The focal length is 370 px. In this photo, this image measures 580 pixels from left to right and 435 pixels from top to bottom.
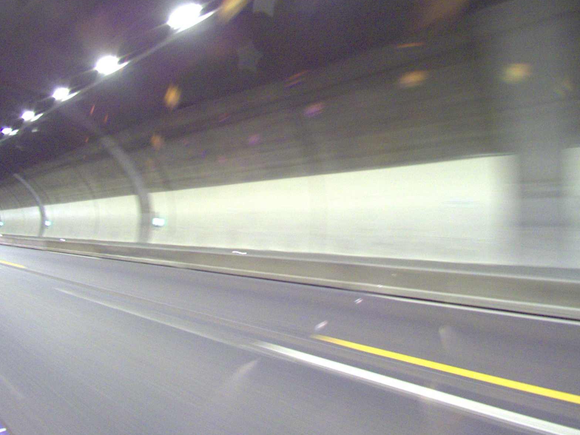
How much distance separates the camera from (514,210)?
10.7m

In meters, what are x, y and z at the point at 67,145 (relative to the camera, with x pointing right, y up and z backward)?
(-14.56, 4.56, -23.11)

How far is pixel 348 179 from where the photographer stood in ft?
44.6

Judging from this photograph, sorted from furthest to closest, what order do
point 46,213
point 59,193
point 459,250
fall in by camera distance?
point 46,213
point 59,193
point 459,250

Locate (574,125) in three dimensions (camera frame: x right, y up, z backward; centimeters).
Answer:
(694, 219, -962)

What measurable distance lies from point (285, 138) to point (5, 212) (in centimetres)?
4751

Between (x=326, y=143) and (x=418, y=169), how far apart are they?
330 centimetres

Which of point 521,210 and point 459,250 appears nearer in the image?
point 521,210

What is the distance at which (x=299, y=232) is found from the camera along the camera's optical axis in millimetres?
14950

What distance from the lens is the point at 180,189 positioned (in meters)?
19.7

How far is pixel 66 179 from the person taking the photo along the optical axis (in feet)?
91.5

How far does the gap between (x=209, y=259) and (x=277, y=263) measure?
8.36 ft

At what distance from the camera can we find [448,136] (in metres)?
11.2

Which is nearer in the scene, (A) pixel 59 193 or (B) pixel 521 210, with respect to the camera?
(B) pixel 521 210

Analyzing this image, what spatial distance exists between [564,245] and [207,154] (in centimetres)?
1357

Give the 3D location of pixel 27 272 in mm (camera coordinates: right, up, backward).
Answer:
(-7456, -1513, -9944)

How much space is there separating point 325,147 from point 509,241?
6.41 m

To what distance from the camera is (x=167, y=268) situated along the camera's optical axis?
10.6 meters

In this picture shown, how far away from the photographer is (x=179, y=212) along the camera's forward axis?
66.0 ft

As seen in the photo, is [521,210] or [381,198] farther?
[381,198]

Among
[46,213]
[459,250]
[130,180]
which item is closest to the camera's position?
[459,250]

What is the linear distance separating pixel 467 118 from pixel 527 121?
55.0 inches

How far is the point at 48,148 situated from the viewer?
24747mm
